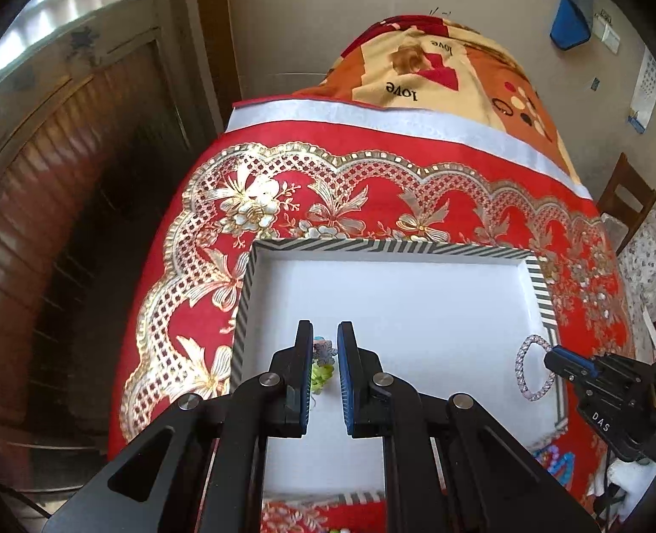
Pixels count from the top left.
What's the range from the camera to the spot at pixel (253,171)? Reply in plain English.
It's 313 mm away.
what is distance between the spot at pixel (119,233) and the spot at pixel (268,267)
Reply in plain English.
Somewhere around 295 mm.
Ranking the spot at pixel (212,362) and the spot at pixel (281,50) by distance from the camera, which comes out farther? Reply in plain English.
The more distant is the spot at pixel (281,50).
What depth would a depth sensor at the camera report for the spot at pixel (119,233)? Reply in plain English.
Somewhere near 328 mm.
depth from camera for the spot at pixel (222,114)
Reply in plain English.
554 mm, roughly.
